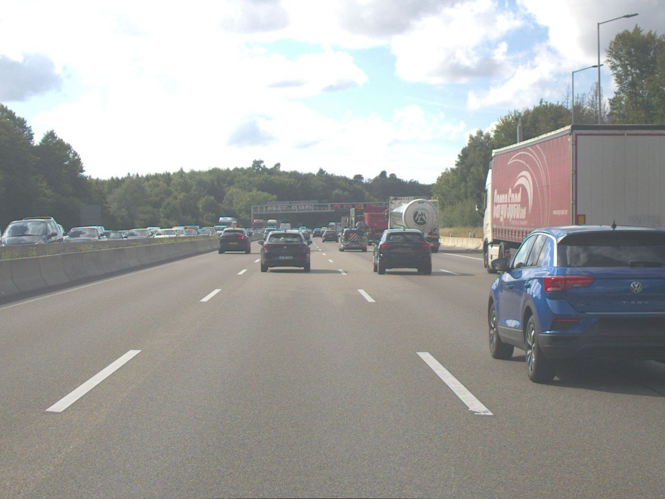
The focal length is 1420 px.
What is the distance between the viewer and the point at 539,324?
14.2 meters

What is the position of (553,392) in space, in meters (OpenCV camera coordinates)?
(2.06, 1.32, 13.32)

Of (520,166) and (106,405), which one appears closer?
(106,405)

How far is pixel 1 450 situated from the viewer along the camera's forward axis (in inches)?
383

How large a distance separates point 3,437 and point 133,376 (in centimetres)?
424

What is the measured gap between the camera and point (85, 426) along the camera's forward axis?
10903 mm

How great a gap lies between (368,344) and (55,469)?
1001 centimetres

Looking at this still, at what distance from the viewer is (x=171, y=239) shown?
67852 mm

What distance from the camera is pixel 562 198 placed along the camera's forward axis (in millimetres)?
36692

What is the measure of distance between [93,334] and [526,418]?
9.89 m

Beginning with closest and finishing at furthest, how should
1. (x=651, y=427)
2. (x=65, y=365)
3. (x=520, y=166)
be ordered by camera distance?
(x=651, y=427) < (x=65, y=365) < (x=520, y=166)

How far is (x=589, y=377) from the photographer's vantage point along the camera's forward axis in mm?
12317

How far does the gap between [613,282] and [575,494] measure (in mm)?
4213

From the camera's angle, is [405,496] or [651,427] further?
[651,427]

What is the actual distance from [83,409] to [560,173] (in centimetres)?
2638

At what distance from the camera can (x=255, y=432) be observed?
34.7ft

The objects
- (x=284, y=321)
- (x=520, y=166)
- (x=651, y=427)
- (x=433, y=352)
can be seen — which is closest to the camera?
(x=651, y=427)

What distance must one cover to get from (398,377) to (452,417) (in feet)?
9.78

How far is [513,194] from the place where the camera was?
44.8 metres

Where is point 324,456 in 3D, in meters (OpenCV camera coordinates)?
(-0.05, 1.39, 9.64)

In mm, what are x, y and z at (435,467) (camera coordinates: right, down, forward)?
(662, 1392, 9195)

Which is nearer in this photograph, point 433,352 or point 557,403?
point 557,403

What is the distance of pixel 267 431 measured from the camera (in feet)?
34.9
